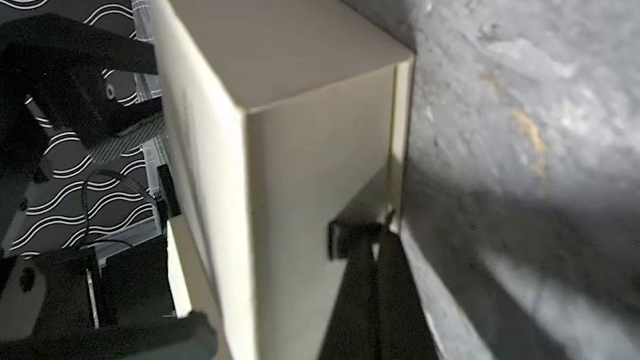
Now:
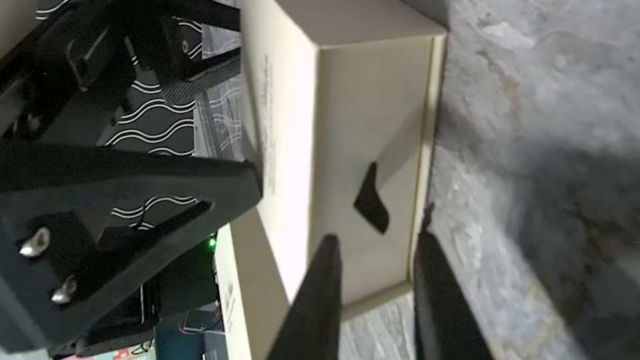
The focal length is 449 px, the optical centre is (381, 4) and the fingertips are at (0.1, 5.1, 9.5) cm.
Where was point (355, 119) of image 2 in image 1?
[304, 180]
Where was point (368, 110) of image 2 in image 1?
[321, 165]
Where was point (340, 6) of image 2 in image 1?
[274, 27]
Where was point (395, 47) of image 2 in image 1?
[344, 89]
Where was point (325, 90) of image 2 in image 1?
[258, 161]
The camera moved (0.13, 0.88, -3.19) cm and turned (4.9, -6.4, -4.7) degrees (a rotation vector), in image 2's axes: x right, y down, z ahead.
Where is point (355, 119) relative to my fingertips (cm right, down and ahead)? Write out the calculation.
Match in image 1: (304, 180)
Lens distortion: small
Without the rotation = (304, 180) rotated by (-4.9, 6.4, 4.7) degrees = (337, 218)
Disparity in y = 218 - 119 = 99 px
Pixels from centre = 218 - 4 = 214 px
Depth = (focal length · move down - pixels from centre · move ahead) / disparity = (449 · 0.88 - 214 · (-3.19)) / 99 = (395.12 - (-682.66)) / 99 = 1077.78 / 99 = 10.9 cm
Right of the camera ≈ -0.6 cm
Down from the camera ≈ 2.6 cm
From the fingertips = (right, down, depth) - fingertips = (-0.6, 2.6, 10.9) - (0.1, 5.1, 9.5) = (-0.7, -2.5, 1.4) cm
Between the fingers? no
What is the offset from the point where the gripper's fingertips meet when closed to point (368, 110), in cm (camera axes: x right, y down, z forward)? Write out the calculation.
Match in image 1: (321, 165)
Lens distortion: small
Without the rotation = (321, 165) rotated by (-4.9, 6.4, 4.7) degrees = (355, 204)
Disparity in y = 204 - 110 = 94 px
Pixels from centre = 204 - 4 = 200 px
Depth = (focal length · move down - pixels from centre · move ahead) / disparity = (449 · 0.88 - 200 · (-3.19)) / 94 = (395.12 - (-638)) / 94 = 1033.12 / 94 = 11.0 cm
Right of the camera ≈ -0.3 cm
Down from the camera ≈ 2.4 cm
From the fingertips = (right, down, depth) - fingertips = (-0.3, 2.4, 11.0) - (0.1, 5.1, 9.5) = (-0.4, -2.7, 1.5) cm
Between the fingers? no
